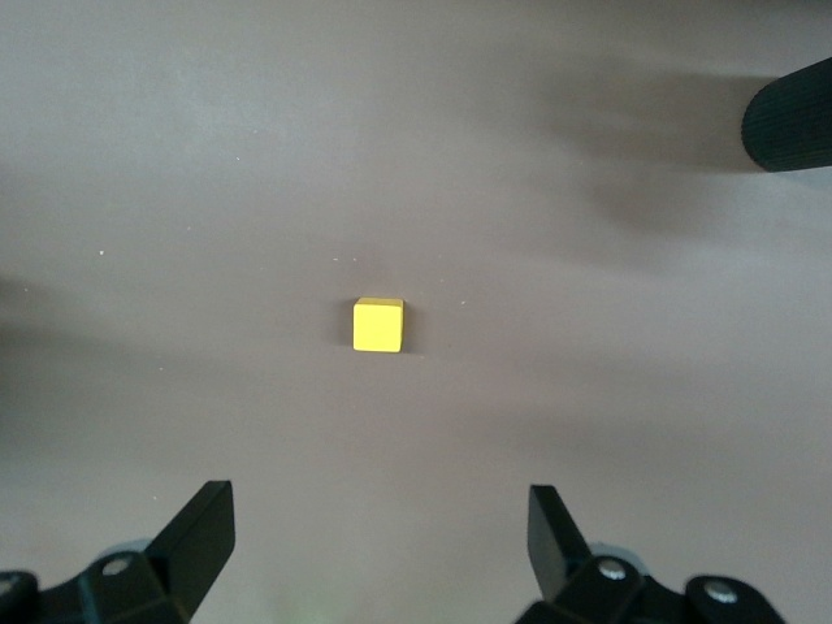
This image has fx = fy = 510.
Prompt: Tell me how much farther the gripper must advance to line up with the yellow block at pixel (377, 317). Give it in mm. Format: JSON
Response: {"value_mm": 361}

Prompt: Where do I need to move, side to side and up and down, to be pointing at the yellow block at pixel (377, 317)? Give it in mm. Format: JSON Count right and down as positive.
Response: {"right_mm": -29, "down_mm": -14}

